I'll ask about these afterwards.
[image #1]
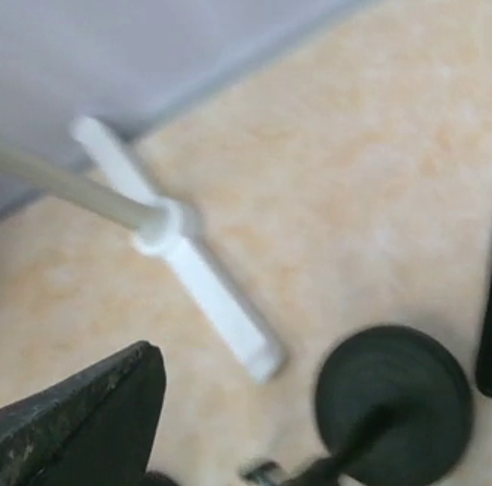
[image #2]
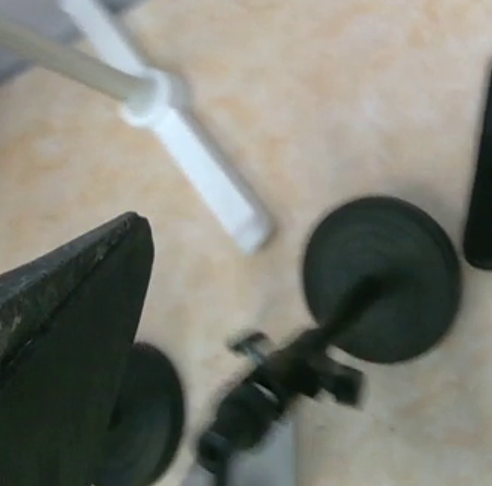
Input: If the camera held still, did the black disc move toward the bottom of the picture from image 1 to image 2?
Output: no
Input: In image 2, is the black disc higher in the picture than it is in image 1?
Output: yes
